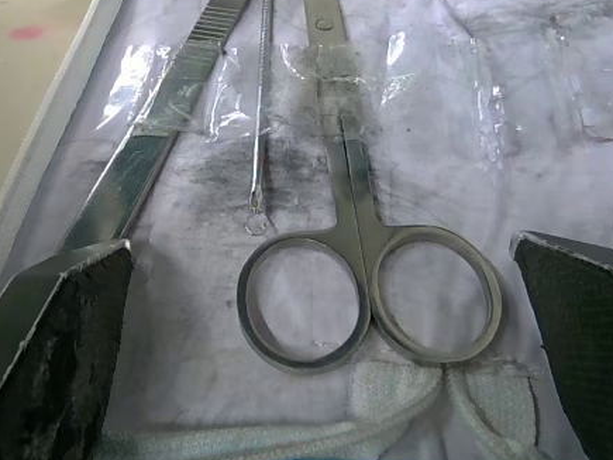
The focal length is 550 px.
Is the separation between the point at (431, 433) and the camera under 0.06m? no
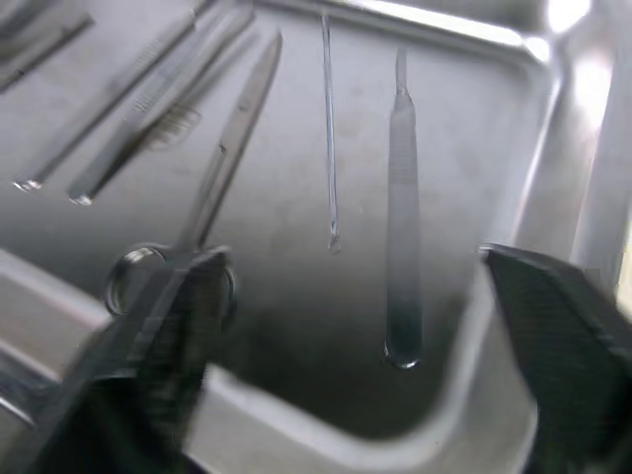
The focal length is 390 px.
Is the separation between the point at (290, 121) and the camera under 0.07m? no
